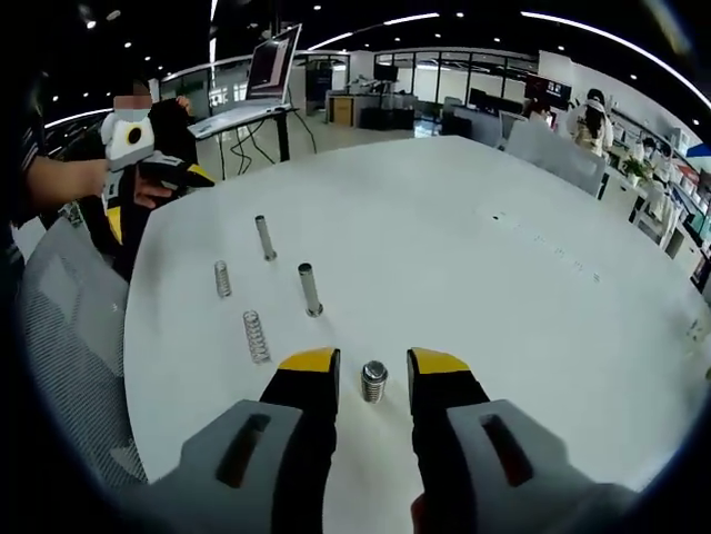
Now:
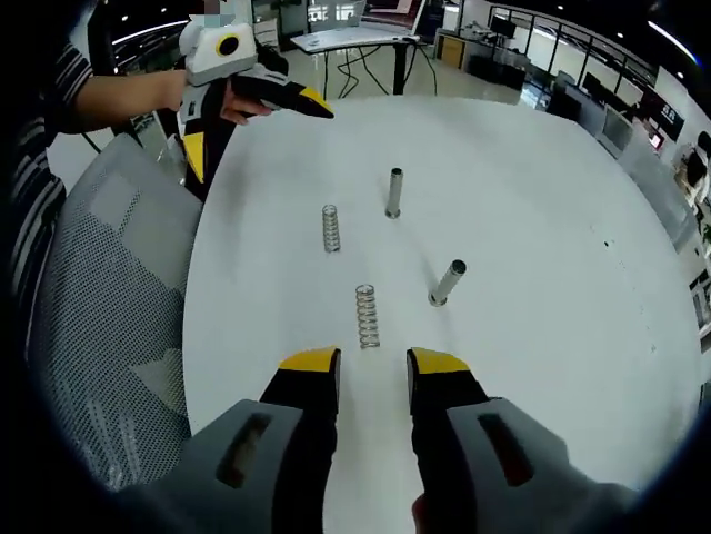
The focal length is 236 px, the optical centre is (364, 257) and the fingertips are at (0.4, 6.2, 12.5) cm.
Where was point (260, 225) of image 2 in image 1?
[173, 290]
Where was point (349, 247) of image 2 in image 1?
[238, 290]
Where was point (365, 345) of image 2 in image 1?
[258, 361]
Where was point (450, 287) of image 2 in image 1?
[313, 292]
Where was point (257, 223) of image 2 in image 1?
[170, 289]
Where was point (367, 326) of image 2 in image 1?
[256, 347]
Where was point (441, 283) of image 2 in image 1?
[306, 292]
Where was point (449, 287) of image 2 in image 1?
[313, 293]
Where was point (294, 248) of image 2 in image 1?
[198, 301]
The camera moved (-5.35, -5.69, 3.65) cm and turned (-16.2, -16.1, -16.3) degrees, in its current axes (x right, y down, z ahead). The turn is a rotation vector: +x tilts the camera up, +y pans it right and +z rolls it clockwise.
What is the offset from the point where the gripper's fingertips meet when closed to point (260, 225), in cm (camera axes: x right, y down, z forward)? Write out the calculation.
Same point in image 1: (173, 290)
Lens distortion: significant, but it mostly cancels in the depth
With the camera's turn undone = (173, 290) rotated by (16.2, 16.1, 16.3) degrees = (268, 184)
Parallax in y = 184 - 225 = -41 px
Pixels from centre = 184 - 257 = -73 px
Depth = (focal length · move down - pixels from centre · move ahead) / parallax = (236 · (-5.69) - (-73) · 3.65) / (-41) = (-1342.84 - (-266.45)) / (-41) = -1076.39 / (-41) = 26.3 cm
Right of the camera ≈ -12.6 cm
Down from the camera ≈ -3.8 cm
From the fingertips = (right, down, depth) - fingertips = (-12.6, -3.8, 26.3) - (0.4, 6.2, 12.5) = (-13.0, -10.0, 13.8) cm
Is that point where the fingertips would close? no
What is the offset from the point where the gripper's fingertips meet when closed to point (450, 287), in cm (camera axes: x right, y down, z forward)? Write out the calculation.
Same point in image 1: (313, 292)
Lens distortion: too large to triangulate
Depth ≈ 17.6 cm
Right of the camera ≈ 6.7 cm
Down from the camera ≈ 2.4 cm
From the fingertips = (right, down, depth) - fingertips = (6.7, 2.4, 17.6) - (0.4, 6.2, 12.5) = (6.3, -3.8, 5.1) cm
Is that point where the fingertips would close? no
